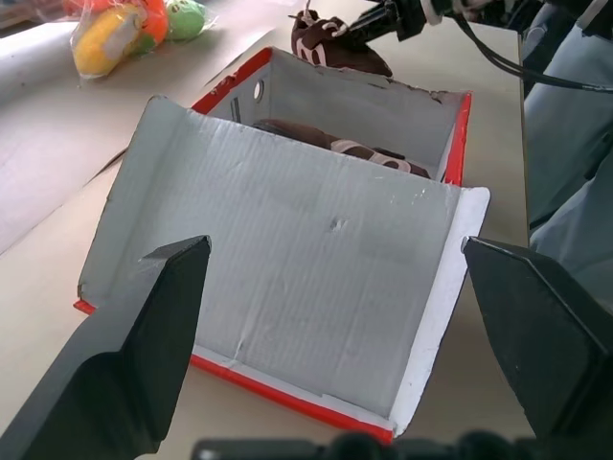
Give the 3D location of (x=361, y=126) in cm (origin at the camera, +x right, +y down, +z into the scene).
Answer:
(5.5, -10.3, 36.6)

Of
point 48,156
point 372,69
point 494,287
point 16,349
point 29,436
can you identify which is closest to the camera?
point 29,436

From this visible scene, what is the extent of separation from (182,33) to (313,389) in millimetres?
479

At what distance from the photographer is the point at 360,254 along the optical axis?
0.22 m

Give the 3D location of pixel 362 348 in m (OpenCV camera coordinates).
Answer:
(0.033, 0.066, 0.214)

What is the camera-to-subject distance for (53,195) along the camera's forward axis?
0.30 metres

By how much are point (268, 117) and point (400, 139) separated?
0.436 feet

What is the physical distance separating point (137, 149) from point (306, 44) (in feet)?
0.94

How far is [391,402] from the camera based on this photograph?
8.07 inches

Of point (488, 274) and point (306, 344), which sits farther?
point (306, 344)

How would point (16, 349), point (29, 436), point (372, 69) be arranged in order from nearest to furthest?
point (29, 436)
point (16, 349)
point (372, 69)

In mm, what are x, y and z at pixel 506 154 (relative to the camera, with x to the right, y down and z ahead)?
(209, -80, 386)

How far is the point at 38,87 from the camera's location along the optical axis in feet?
1.31

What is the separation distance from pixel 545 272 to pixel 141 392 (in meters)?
0.08

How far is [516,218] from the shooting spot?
0.32 metres

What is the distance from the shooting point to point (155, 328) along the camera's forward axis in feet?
0.23

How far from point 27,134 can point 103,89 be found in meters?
0.10

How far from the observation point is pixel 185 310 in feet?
0.28

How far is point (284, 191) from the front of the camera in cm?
23.6

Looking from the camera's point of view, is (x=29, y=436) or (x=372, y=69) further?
(x=372, y=69)

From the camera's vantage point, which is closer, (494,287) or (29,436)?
(29,436)

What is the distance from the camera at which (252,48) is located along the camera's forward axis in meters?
0.51

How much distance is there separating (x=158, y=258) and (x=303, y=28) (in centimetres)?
44.7
